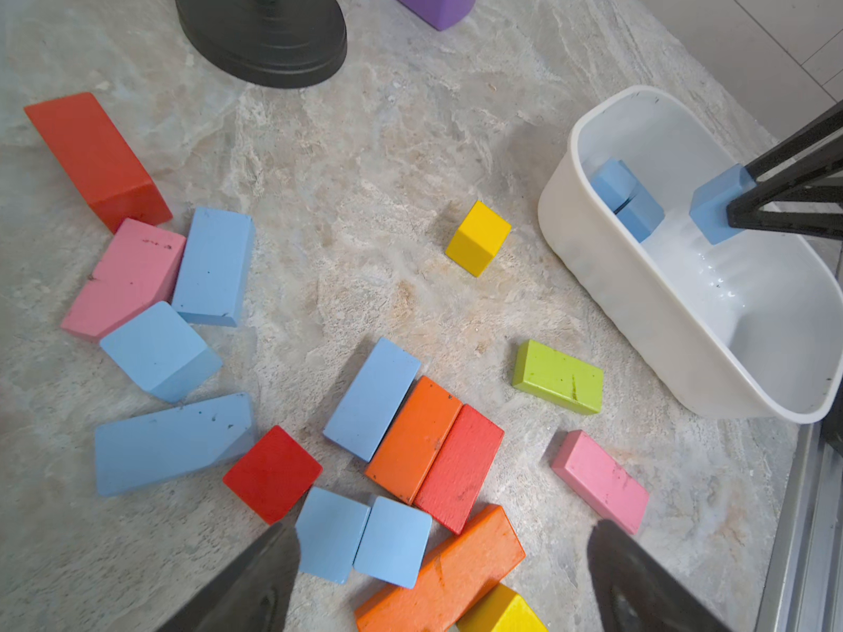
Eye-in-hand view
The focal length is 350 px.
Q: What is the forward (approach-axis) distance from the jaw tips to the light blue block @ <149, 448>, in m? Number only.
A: 0.052
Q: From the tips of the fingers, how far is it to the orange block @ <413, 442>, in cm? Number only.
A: 9.4
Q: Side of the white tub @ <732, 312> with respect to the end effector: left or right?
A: right
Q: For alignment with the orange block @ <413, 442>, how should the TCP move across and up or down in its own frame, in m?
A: 0.018 to the left, 0.046 down
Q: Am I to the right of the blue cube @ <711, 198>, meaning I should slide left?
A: no
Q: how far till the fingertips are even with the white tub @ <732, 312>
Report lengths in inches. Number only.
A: 9.3
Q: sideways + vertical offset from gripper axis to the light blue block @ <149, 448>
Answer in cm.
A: 12.7 to the left, 2.3 down
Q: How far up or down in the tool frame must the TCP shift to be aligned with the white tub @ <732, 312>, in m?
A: 0.045 down
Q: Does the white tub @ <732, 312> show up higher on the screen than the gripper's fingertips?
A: yes
